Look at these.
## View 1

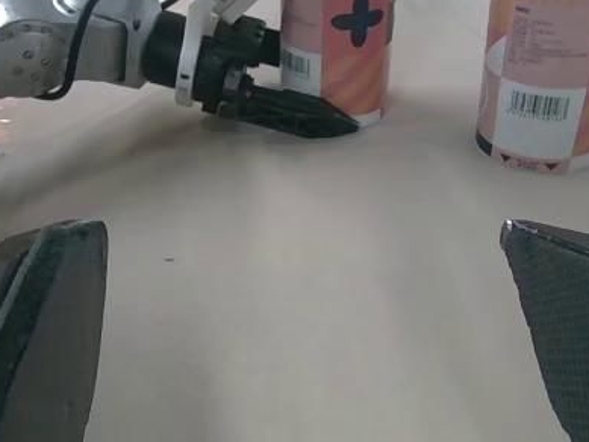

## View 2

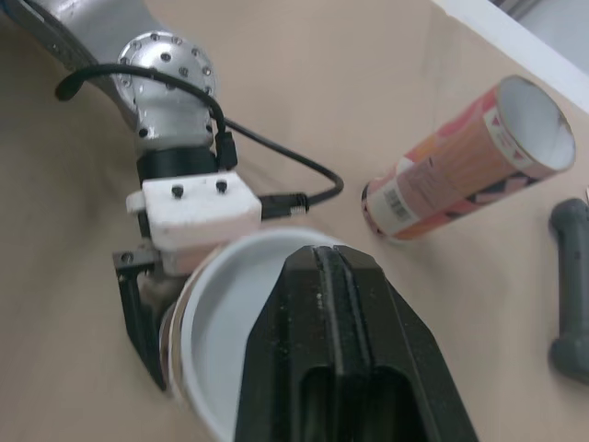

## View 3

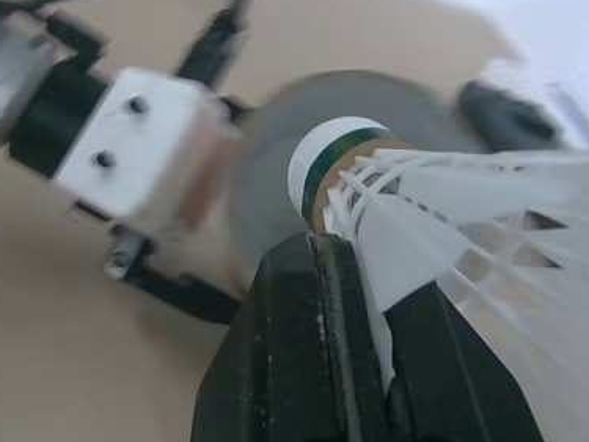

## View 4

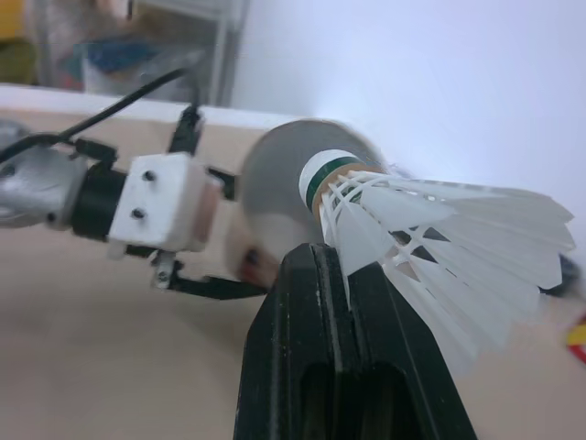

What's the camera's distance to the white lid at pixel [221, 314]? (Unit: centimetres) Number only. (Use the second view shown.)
11.4

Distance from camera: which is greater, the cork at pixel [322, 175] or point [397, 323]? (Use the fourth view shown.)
cork at pixel [322, 175]

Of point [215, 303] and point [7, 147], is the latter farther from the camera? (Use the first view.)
yep

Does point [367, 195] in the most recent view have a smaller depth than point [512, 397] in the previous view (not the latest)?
nope

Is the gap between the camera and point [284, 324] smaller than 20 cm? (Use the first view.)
nope

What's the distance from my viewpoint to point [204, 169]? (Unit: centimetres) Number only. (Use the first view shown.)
36.0

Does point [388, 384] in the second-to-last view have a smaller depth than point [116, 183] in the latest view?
yep

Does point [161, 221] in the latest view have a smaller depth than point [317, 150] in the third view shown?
nope

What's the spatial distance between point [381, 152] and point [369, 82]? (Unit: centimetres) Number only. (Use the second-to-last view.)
5.2

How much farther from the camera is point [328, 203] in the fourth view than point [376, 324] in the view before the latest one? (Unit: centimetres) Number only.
3.8

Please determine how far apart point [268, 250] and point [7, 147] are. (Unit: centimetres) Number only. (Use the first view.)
21.9

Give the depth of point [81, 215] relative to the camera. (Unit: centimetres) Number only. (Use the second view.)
23.9

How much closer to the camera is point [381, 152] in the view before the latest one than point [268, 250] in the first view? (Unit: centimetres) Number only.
19.7

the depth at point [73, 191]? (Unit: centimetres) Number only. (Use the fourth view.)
20.8

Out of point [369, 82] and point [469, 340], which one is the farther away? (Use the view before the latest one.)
point [369, 82]

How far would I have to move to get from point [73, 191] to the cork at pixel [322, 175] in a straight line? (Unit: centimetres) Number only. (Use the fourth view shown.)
16.5

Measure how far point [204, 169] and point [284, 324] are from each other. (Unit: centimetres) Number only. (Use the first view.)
13.2

